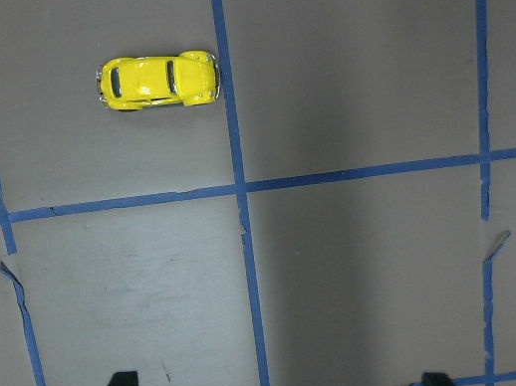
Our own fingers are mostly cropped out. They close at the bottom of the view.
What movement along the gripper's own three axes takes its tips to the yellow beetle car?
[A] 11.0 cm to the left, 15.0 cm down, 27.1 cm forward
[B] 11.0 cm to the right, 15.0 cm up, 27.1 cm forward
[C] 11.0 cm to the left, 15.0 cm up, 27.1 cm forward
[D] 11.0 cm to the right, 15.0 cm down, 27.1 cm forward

[C]

